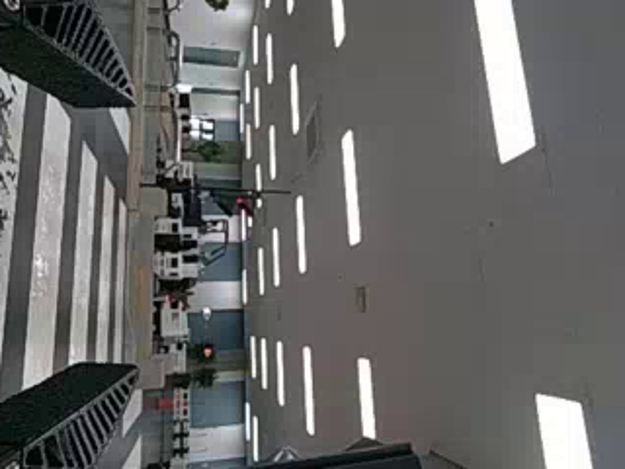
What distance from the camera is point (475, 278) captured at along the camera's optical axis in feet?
8.430

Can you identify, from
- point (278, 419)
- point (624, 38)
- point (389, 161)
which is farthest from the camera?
point (278, 419)

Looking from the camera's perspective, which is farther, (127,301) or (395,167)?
(127,301)

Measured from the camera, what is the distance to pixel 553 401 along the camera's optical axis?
1985mm

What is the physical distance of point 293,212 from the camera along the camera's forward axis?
24.403ft

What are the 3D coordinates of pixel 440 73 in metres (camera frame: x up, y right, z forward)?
(1.118, 0.884, 2.957)

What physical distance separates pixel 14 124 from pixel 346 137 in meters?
3.215

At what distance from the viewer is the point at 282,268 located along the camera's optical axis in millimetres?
8441

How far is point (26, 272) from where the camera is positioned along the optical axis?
8.646ft

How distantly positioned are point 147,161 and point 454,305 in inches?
243.82

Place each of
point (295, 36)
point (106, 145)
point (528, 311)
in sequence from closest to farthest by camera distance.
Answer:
point (528, 311)
point (106, 145)
point (295, 36)

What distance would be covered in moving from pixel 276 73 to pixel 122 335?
6082mm

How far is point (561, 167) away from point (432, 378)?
68.97 inches

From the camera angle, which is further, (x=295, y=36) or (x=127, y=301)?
(x=295, y=36)

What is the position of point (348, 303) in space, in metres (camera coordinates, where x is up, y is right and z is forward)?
(-0.775, 0.398, 4.761)

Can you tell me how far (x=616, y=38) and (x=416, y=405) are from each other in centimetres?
263.0

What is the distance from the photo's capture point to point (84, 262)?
3.987 meters

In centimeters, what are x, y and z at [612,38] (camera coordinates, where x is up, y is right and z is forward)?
(77.2, 117.6, 169.1)

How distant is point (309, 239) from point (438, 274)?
3.620 metres

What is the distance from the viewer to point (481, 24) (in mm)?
2501

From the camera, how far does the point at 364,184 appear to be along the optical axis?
4303mm

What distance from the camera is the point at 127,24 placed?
6047 mm

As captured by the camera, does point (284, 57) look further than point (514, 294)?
Yes
